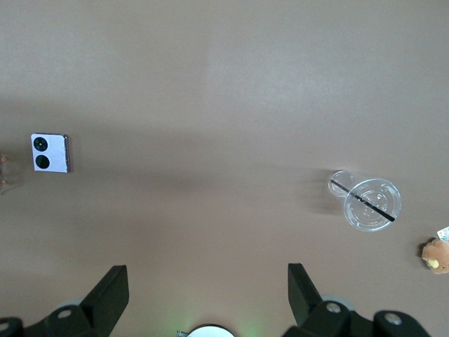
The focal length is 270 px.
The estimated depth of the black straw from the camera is 49 cm.
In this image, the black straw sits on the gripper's right.
